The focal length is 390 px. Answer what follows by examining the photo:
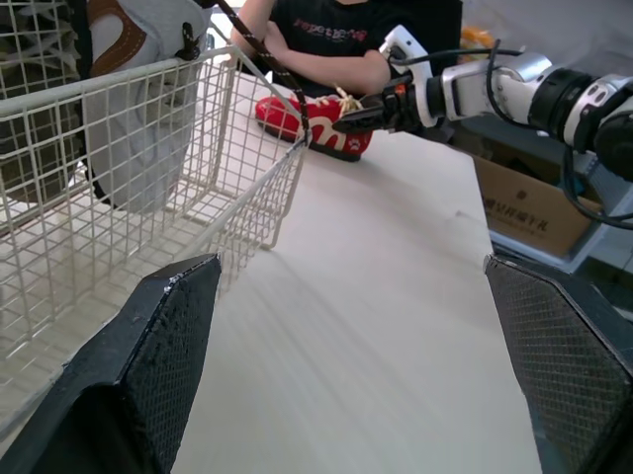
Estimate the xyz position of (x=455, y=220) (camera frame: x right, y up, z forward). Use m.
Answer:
(0.170, 0.019, 0.482)

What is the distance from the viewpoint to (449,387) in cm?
26.7

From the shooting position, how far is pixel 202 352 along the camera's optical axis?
0.084 metres

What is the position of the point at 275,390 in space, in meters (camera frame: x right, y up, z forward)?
(-0.025, -0.091, 0.229)

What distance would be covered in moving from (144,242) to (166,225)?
0.095 ft

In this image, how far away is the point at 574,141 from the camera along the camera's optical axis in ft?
1.176

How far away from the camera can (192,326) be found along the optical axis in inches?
3.08

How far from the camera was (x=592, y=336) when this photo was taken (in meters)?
0.062

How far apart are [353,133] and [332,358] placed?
0.322 meters

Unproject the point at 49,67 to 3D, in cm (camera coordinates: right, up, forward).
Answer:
(-15.4, 9.7, 22.1)

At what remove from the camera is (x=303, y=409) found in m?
0.224

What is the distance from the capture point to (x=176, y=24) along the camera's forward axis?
18.6 centimetres

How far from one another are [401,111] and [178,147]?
0.301 meters

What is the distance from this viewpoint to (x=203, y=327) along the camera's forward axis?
84 millimetres

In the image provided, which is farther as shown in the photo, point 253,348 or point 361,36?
point 361,36

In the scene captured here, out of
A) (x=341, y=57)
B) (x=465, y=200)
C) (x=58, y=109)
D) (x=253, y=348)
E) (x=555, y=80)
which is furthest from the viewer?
(x=341, y=57)

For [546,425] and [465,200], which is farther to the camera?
[465,200]

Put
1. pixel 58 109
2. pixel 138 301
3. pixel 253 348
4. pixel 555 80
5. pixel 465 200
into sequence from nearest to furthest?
pixel 138 301
pixel 58 109
pixel 253 348
pixel 555 80
pixel 465 200

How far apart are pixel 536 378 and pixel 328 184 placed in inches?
15.71

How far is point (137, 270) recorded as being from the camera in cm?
26.9

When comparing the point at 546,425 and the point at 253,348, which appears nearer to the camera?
the point at 546,425

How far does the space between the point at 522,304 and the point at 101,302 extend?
235 millimetres

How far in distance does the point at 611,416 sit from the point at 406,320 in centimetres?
25.8
